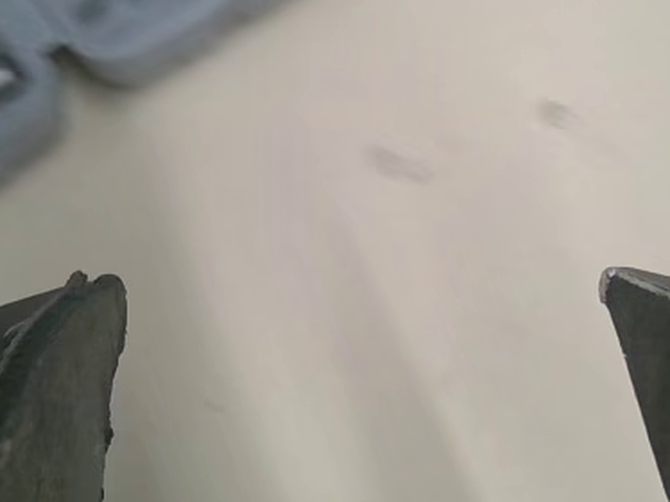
In this picture, how far from the camera is the spot at (378, 300)?
199 mm
In this picture, how far from the camera is the spot at (360, 429)?
186 mm
In this picture, how far from the camera is the spot at (432, 364)?
191 mm
